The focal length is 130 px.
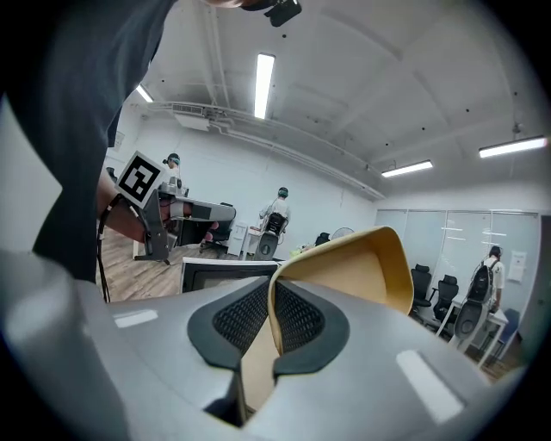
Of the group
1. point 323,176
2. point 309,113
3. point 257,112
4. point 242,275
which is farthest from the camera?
point 323,176

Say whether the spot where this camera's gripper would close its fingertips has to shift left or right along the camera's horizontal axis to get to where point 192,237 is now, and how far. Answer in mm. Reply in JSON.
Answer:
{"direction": "left", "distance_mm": 162}

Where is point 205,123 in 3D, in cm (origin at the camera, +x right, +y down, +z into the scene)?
(-173.0, -231.3, 256.8)

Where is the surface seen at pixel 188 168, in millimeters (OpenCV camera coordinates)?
(-2378, -1344, 3068)

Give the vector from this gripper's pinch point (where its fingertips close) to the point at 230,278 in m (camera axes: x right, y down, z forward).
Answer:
(-0.154, 0.166, 0.318)

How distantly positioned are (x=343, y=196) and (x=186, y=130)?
5250 mm

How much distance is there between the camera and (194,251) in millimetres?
2540

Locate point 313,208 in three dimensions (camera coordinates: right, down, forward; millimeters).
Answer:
(1104, -240, 3643)

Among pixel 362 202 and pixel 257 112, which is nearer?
pixel 257 112

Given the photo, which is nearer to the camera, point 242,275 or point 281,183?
point 242,275

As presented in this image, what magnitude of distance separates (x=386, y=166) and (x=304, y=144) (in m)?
2.73

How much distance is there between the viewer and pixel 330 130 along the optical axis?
3.00 metres

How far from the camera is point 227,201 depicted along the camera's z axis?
326.8cm

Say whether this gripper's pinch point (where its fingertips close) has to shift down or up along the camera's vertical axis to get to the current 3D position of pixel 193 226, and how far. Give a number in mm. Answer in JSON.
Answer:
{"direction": "up", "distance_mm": 36}

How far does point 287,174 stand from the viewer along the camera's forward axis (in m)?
3.50

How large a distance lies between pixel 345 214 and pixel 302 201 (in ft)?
4.96

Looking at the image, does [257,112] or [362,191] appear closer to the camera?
[257,112]

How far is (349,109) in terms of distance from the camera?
213.6cm

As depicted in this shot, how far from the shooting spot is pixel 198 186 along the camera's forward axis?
10.260 feet

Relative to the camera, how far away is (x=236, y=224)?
3124 millimetres

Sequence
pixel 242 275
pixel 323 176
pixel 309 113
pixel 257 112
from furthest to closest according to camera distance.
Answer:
pixel 323 176, pixel 309 113, pixel 257 112, pixel 242 275

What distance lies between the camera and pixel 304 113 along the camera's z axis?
267.9cm

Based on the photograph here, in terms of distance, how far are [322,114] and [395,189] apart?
10.576ft

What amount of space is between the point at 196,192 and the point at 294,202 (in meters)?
2.65

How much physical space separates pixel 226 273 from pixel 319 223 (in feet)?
11.75

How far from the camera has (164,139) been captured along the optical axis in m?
2.88

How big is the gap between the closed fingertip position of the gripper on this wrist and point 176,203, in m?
0.19
